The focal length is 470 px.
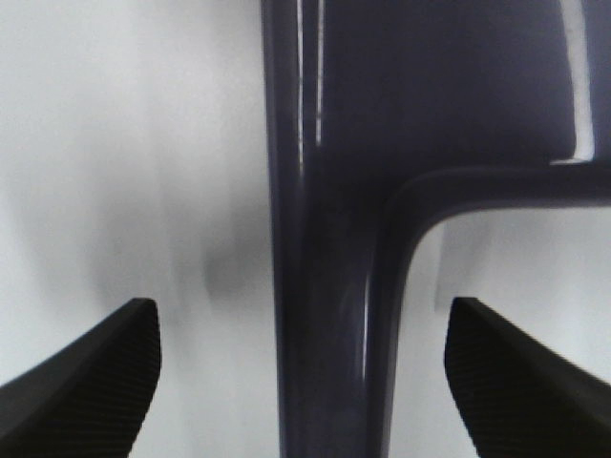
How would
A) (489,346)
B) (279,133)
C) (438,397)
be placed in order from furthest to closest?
1. (438,397)
2. (279,133)
3. (489,346)

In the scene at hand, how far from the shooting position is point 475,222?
5.25 inches

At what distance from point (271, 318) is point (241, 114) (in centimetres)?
6.3

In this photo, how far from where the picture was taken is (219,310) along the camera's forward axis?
143mm

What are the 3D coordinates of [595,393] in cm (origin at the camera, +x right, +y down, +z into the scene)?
(4.7, 3.0, 7.7)

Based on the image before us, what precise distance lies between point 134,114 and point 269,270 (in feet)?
0.185

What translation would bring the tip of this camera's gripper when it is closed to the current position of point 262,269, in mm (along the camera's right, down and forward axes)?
(-12, -14, 17)

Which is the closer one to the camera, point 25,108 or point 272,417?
point 25,108

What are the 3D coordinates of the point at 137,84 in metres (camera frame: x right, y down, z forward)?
(-0.041, -0.031, 0.118)

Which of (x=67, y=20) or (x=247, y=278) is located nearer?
(x=67, y=20)

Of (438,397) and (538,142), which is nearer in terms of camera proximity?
(538,142)

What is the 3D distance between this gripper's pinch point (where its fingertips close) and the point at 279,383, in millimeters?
42

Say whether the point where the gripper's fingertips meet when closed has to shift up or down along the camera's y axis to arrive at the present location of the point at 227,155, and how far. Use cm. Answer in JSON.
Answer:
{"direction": "up", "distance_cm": 4.6}

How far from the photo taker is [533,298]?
142 mm

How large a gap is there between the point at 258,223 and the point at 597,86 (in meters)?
0.094

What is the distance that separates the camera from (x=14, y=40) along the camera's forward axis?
0.114 m

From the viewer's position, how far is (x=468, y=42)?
11.5cm

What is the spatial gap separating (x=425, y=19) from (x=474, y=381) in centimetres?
8.4

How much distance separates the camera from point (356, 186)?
12.5cm

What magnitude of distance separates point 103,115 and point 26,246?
46mm

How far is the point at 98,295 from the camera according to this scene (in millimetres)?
141

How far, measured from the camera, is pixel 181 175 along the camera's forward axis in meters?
0.127

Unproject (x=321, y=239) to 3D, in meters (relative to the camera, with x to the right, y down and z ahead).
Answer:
(0.005, 0.009, 0.130)

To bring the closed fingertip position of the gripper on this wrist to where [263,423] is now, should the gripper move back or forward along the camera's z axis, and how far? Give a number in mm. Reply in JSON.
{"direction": "forward", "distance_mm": 40}

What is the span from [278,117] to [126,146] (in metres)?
0.041

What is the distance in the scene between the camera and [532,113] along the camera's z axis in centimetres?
12.2

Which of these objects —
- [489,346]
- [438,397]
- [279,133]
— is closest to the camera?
[489,346]
